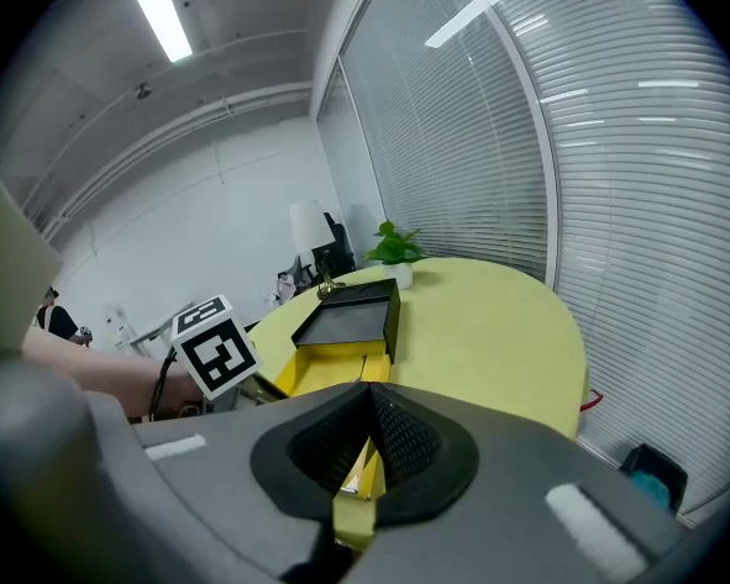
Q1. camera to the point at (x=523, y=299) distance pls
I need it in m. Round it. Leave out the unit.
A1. 0.39

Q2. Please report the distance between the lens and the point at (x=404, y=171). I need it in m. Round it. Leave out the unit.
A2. 0.95

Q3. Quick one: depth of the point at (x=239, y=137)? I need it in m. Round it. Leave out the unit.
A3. 1.75

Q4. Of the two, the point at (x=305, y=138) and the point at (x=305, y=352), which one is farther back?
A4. point at (x=305, y=138)

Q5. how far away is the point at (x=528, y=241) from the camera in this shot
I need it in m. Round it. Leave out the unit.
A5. 0.51

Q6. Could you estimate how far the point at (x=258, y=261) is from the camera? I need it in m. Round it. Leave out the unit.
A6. 2.30

